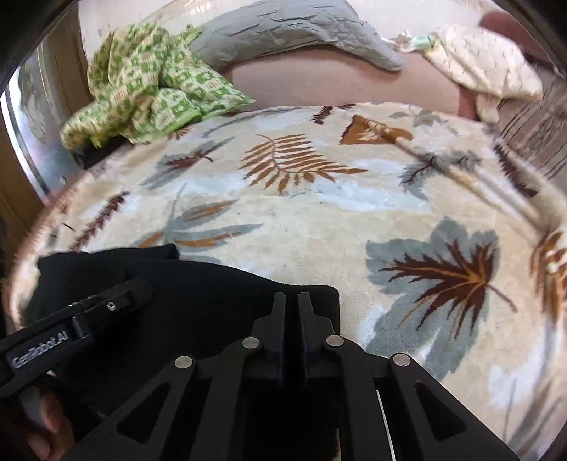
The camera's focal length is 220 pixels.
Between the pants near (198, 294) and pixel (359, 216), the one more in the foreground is the pants near (198, 294).
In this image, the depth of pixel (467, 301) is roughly 12 cm.
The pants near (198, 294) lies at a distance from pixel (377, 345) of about 12 cm.
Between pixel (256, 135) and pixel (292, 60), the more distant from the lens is pixel (292, 60).
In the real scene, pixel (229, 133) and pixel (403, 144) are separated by 31 cm, point to point.
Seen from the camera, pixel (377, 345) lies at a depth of 12 cm.
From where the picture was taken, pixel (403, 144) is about 27 cm away.
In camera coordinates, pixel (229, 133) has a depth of 37 cm.
